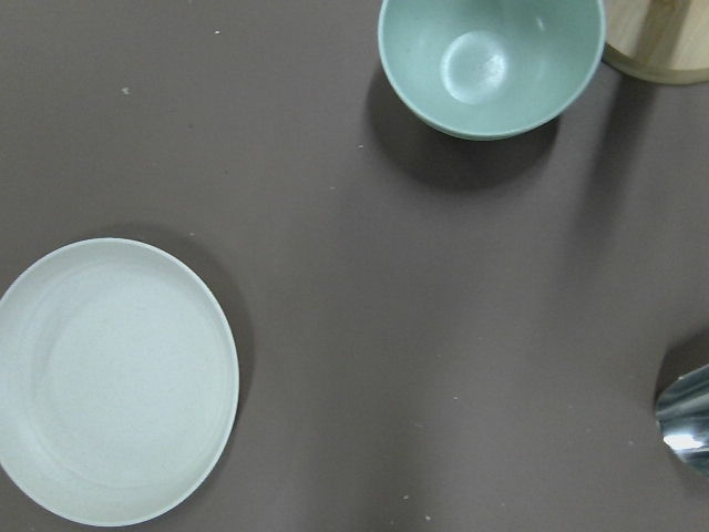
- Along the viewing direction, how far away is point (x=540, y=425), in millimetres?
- The depth is 344 millimetres.
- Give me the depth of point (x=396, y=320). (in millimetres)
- Approximately 362 millimetres.
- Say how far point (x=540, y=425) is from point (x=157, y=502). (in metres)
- Roughly 0.271 metres in a straight line.
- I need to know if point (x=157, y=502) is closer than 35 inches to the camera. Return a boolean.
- true
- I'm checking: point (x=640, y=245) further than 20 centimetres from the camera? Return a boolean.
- true
